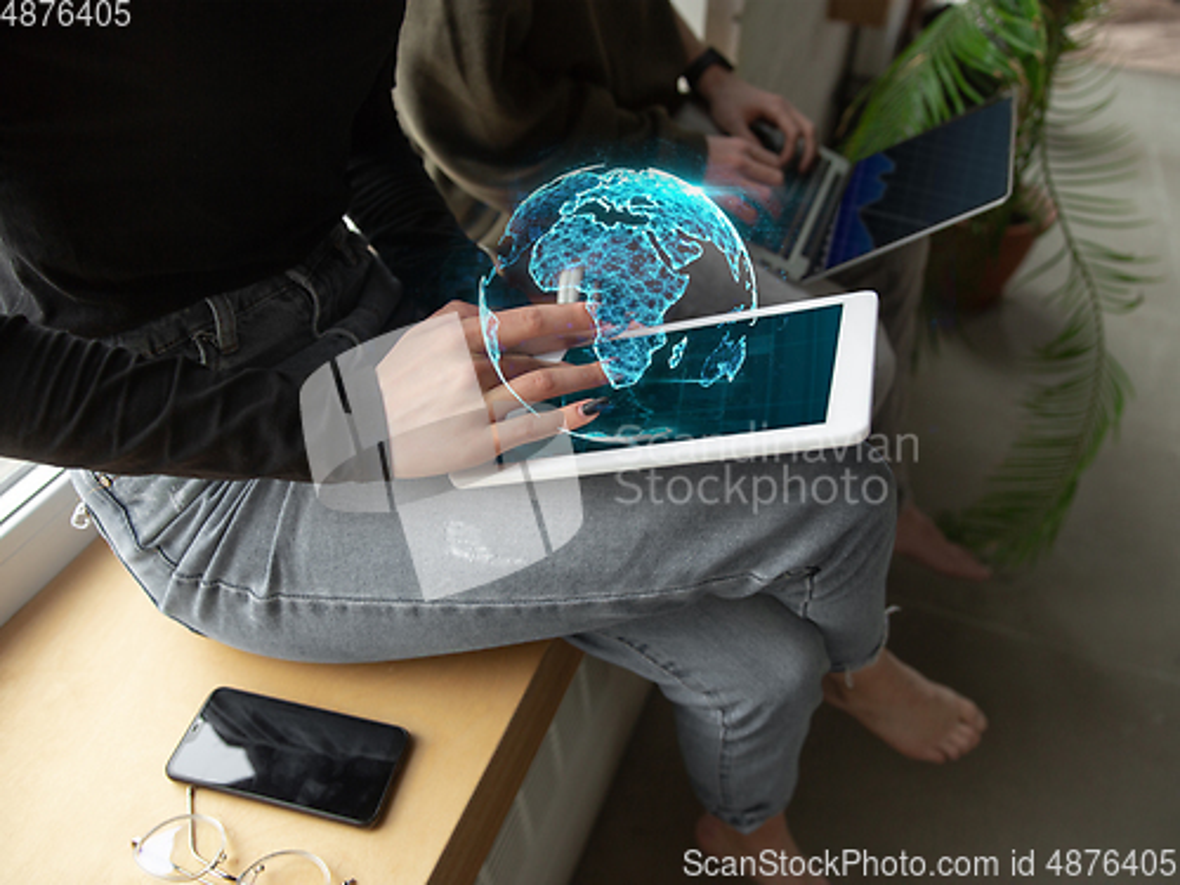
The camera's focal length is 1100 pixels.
the point at [551, 454] camera range = 0.63 m
the grey jeans camera depth = 0.68 m
depth difference (the silver laptop @ [886, 194] farther than the white tablet @ [720, 392]) = 0.22 m
the black smartphone z-depth = 0.72 m
range to the point at [74, 31] = 0.57 m
the point at [449, 687] depth estimate = 0.76 m
the point at [761, 652] range from camera = 0.77 m
the black smartphone @ [291, 756] / the point at [74, 31] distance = 0.45 m
